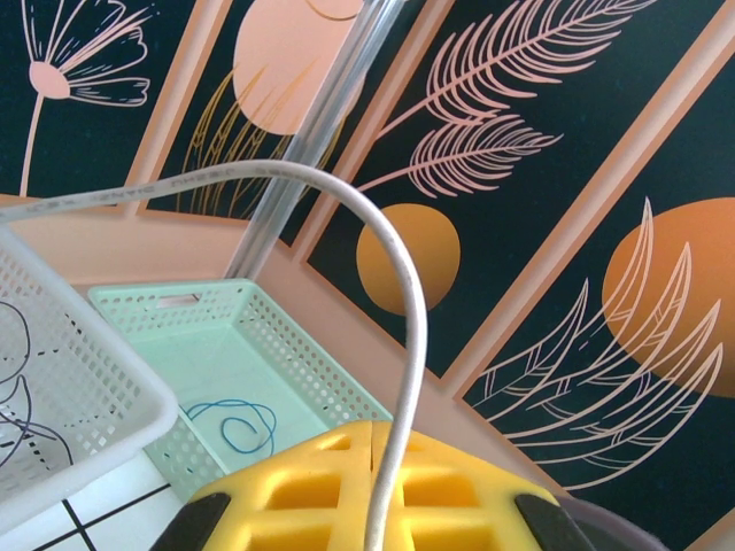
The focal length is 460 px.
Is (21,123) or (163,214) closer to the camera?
(21,123)

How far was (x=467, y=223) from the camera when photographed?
66.2 cm

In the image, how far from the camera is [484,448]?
0.659m

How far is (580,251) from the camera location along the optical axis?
0.589 metres

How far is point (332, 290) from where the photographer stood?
78.4 cm

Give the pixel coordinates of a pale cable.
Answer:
[410,344]

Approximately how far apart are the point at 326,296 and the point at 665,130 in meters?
0.537

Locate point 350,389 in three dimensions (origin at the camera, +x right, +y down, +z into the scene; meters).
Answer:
(-0.019, 0.150, 0.611)

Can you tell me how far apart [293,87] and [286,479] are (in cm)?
71.1

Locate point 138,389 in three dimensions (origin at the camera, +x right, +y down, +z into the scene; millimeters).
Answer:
(-195, 96, 388)

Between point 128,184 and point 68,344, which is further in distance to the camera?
point 128,184

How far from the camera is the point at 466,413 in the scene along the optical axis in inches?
26.43

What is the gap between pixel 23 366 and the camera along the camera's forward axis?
41.3 cm

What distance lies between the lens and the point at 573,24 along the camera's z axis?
22.87 inches

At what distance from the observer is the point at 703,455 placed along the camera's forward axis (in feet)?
1.738

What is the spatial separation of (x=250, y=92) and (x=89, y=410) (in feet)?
1.511

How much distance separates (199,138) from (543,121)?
47.1 centimetres

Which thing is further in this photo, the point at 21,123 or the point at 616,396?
the point at 616,396
